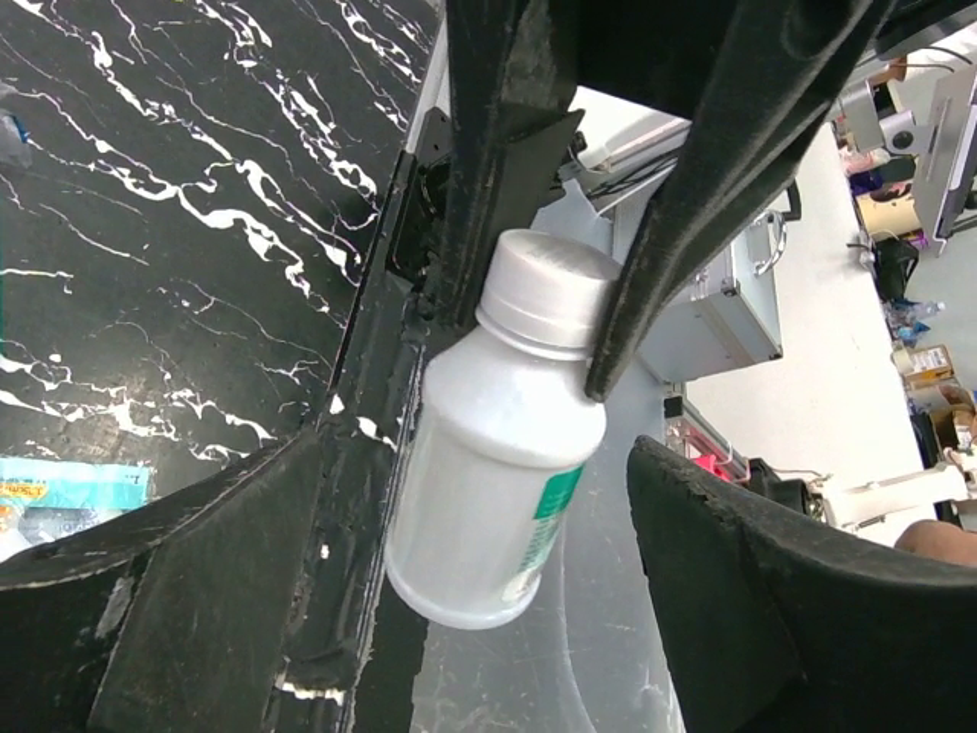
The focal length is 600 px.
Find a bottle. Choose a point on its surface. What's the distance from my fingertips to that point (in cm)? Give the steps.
Where the fingertips would meet: at (470, 447), depth ≈ 14.9 cm
Bottle: at (510, 426), depth ≈ 12.7 cm
Forward = object depth − fingertip depth = 12.7 − 14.9 = -2.2 cm
Right of the fingertips ≈ 0.9 cm
Down from the fingertips ≈ -0.7 cm
Straight-line distance = √(forward² + right² + down²) = √((-2.2)² + 0.9² + (-0.7)²) = 2.5 cm
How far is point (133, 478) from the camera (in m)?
0.281
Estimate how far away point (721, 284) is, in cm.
66.6
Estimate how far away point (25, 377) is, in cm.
26.7
